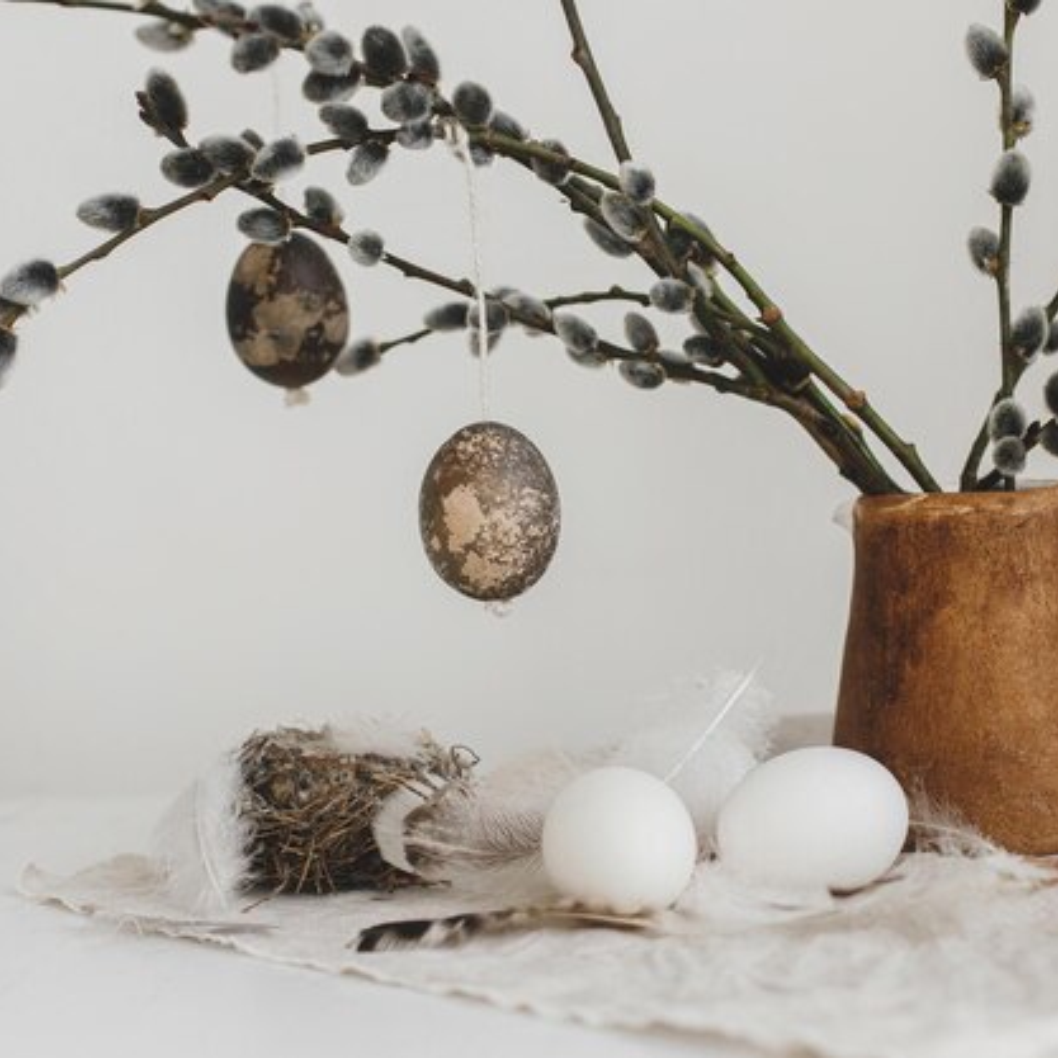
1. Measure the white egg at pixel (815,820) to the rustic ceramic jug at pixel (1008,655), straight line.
About 9.3 cm.
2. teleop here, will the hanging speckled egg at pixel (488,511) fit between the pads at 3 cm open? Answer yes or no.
No.
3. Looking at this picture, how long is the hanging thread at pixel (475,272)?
About 8.9 cm.
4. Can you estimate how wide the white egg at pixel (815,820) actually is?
About 4.2 cm.
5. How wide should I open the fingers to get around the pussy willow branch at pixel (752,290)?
About 0.7 cm.
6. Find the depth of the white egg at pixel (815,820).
About 71.7 cm.
